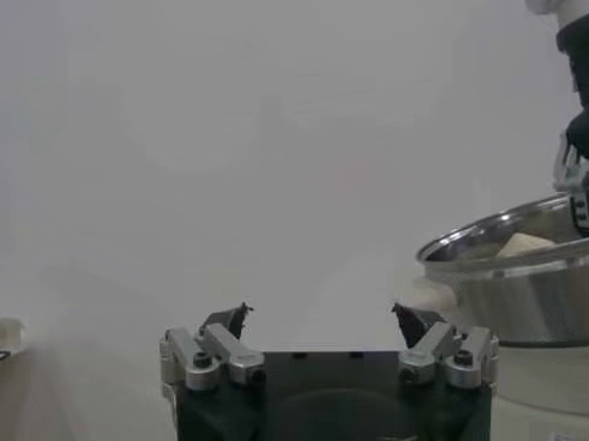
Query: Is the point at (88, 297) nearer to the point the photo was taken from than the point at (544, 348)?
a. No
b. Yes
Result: a
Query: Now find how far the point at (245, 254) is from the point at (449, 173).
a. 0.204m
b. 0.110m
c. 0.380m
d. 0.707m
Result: c
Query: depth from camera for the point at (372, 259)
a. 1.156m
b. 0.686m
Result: b
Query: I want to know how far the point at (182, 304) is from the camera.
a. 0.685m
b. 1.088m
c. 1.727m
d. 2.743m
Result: a
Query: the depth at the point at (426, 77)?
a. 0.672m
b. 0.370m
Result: a
